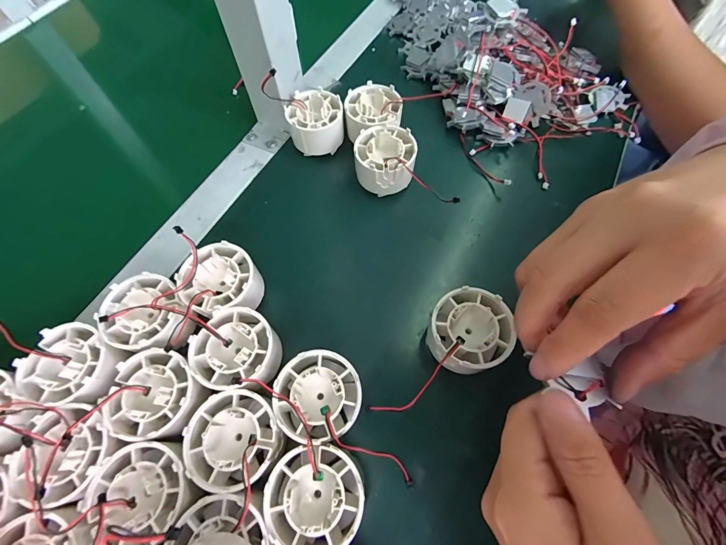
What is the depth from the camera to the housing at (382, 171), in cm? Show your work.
Edges: (384, 124), (384, 196)
Real size across the view: about 6.3 cm
Size in pixels = 196 - 124 = 72 px
Focal length: about 330 px
Depth = focal length * real size / size in pixels = 330 * 6.3 / 72 = 28.9 cm
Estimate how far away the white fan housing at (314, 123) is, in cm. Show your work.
Edges: (314, 89), (314, 156)
Real size across the view: about 6.3 cm
Size in pixels = 156 - 89 = 67 px
Depth = focal length * real size / size in pixels = 330 * 6.3 / 67 = 31.0 cm
